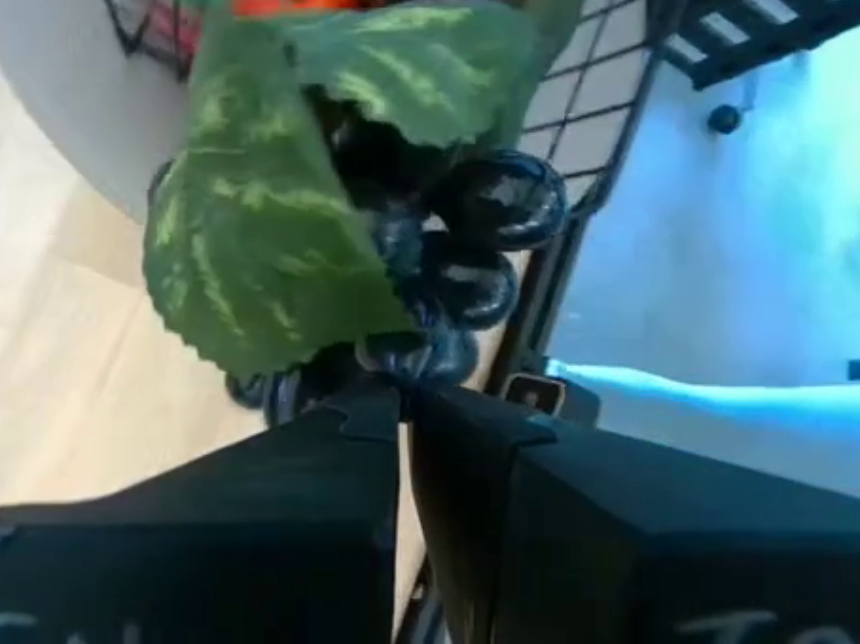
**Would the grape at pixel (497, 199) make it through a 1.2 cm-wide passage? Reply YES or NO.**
NO

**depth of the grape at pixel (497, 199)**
Roughly 11.2 cm.

